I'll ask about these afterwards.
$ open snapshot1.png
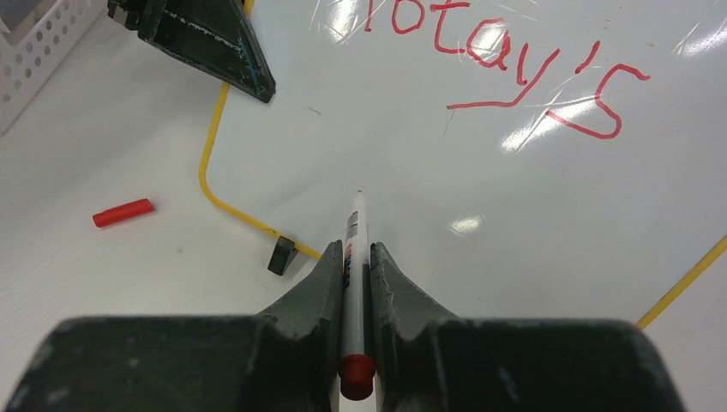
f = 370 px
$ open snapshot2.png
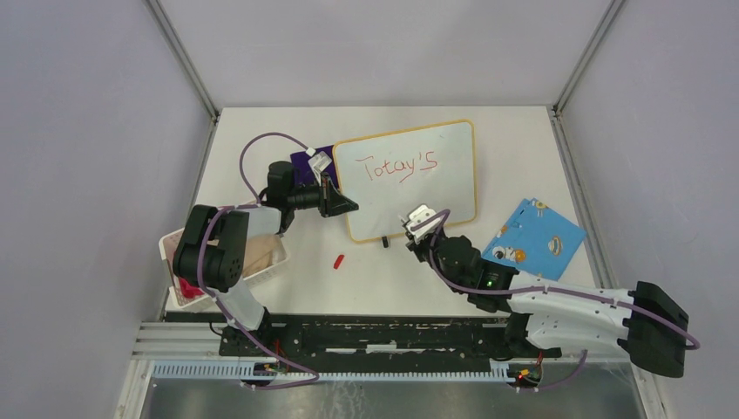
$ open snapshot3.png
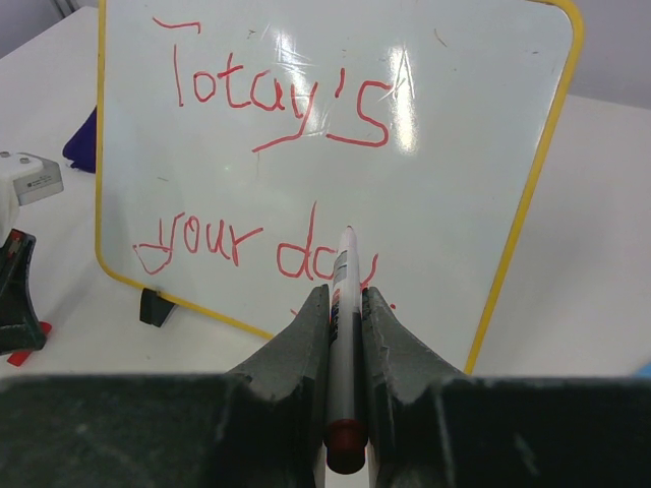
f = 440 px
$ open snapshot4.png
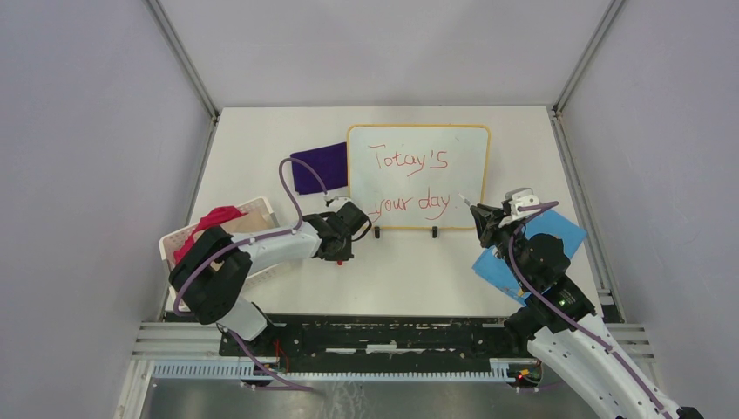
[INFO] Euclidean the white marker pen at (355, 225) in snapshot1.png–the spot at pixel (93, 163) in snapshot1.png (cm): 27.4
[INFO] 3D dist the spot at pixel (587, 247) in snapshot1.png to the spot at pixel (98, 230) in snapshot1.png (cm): 36.6
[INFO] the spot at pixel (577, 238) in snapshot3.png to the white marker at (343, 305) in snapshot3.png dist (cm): 39.5
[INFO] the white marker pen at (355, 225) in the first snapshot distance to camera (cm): 17.6
